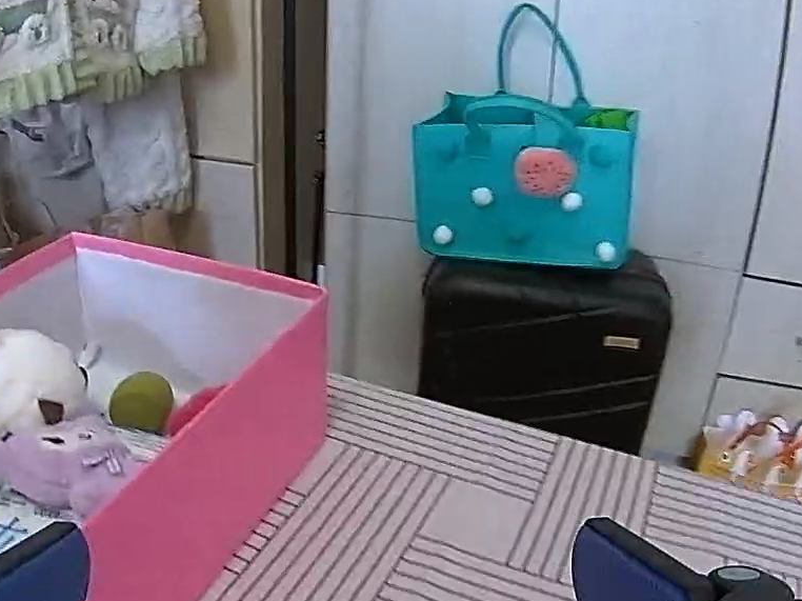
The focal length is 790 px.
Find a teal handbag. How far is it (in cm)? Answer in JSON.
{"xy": [518, 181], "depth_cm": 98.6}
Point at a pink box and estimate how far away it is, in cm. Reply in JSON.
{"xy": [220, 347], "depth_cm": 51.7}
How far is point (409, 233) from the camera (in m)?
1.28
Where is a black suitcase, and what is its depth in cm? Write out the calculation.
Location: (564, 352)
Edge pixels: (424, 298), (663, 360)
Span in the image = √((663 − 424)² + (360 − 298)²) = 247 px
True span ≈ 34.7 cm
Depth = focal length × true span / span in the image = 790 × 34.7 / 247 = 111.0 cm
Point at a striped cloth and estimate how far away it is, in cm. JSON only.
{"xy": [401, 599], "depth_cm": 40.0}
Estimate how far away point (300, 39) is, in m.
1.40
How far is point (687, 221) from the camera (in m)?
1.12
